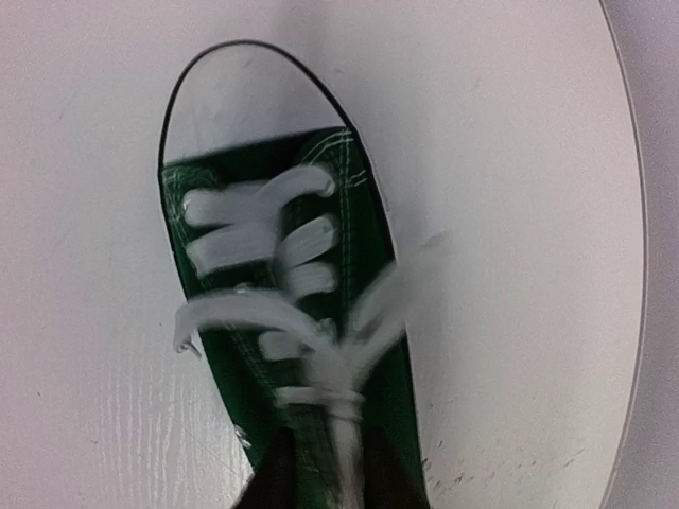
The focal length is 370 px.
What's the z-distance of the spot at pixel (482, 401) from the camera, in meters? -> 0.167m
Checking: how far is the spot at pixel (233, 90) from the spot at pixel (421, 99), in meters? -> 0.096m
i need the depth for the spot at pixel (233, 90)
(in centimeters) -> 16.5cm
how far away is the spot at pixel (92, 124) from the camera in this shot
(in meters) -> 0.156m
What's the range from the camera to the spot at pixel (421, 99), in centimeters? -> 17.5cm
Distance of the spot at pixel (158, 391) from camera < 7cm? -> No
